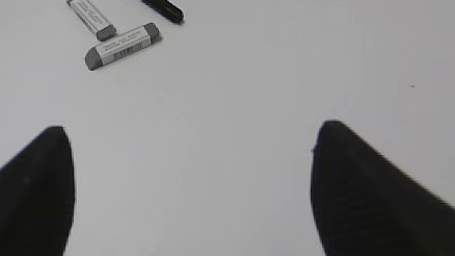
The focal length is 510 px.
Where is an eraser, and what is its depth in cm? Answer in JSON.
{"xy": [141, 37], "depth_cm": 42.2}
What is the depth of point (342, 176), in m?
0.101
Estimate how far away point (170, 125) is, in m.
0.383
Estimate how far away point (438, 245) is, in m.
0.072
